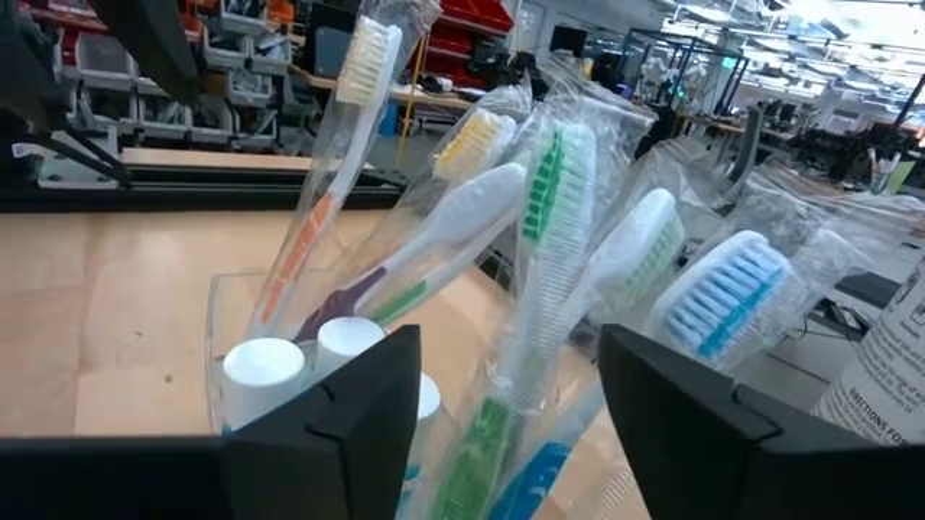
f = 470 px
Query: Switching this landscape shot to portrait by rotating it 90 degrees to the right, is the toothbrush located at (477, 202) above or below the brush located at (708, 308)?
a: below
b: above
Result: b
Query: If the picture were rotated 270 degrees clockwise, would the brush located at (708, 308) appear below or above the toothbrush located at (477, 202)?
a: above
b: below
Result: a
